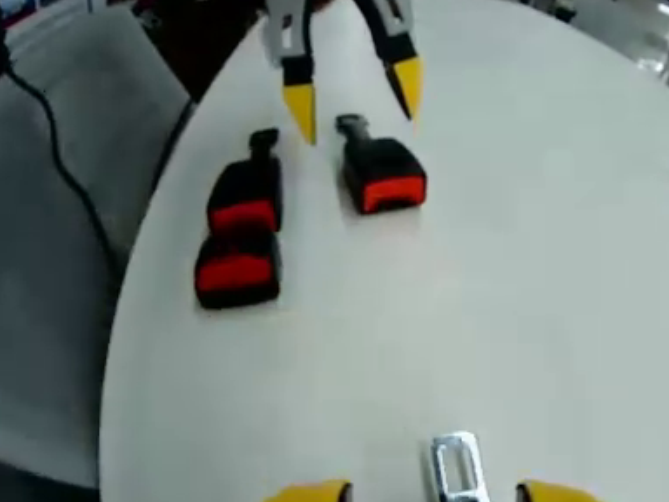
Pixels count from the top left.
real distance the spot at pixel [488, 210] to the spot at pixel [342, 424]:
7.6 inches
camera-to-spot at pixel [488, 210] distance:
10.5 inches
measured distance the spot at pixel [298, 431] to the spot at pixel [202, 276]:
4.0 inches
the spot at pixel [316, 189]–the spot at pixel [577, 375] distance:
9.0 inches
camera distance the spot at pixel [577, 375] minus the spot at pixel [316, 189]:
-4.8 inches
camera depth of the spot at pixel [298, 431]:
6.5 inches
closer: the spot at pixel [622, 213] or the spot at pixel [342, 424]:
the spot at pixel [342, 424]
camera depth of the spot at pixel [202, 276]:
8.0 inches
